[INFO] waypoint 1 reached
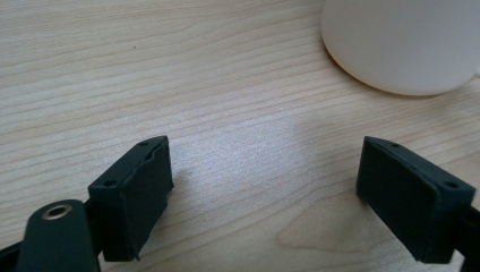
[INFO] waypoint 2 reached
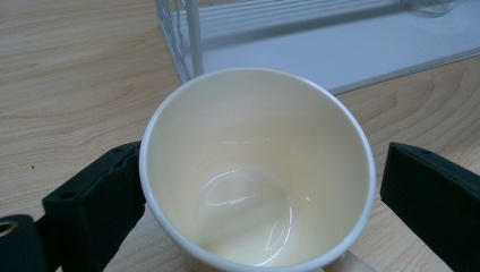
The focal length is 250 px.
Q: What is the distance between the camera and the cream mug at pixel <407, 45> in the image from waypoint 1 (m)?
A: 0.101
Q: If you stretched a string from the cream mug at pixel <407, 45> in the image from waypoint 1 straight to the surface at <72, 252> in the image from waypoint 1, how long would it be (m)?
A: 0.130
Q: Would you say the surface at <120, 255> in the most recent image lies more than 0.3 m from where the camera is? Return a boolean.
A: false
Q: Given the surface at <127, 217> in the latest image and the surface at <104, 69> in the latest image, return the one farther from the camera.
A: surface at <104, 69> in the latest image
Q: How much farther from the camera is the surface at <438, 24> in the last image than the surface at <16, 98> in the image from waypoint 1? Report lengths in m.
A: 0.154
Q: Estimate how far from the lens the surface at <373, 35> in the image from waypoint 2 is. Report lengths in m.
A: 0.258
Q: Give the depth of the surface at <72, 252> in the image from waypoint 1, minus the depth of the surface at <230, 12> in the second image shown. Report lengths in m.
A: -0.217
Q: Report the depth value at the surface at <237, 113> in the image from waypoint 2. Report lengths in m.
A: 0.112
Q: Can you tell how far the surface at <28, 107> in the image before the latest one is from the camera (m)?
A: 0.121
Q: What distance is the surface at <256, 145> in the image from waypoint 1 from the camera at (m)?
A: 0.112
